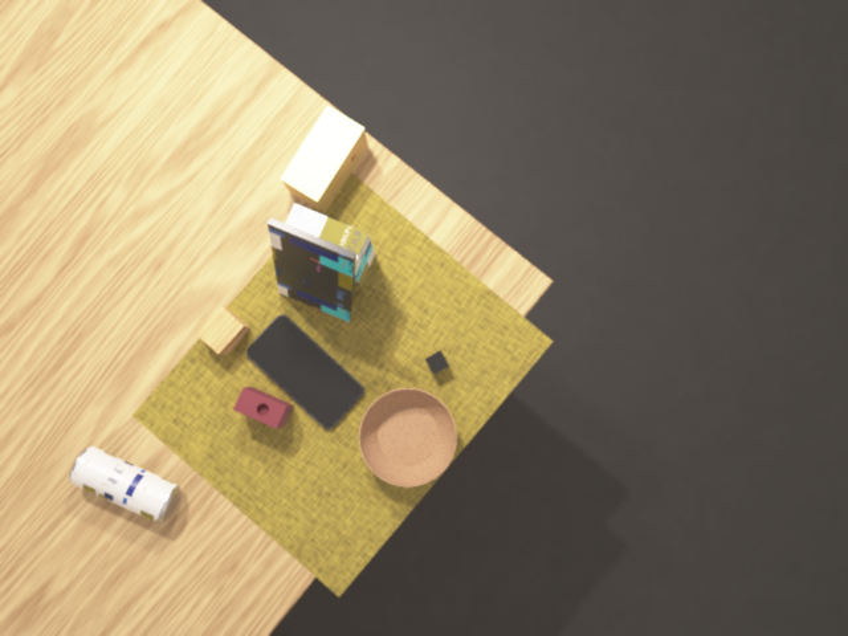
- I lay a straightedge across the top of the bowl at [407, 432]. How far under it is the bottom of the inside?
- 4 cm
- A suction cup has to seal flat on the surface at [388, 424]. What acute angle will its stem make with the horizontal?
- 89 degrees
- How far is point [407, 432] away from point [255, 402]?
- 20 cm
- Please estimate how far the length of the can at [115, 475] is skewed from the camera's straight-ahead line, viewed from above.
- 67 degrees
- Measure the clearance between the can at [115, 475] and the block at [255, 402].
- 13 cm
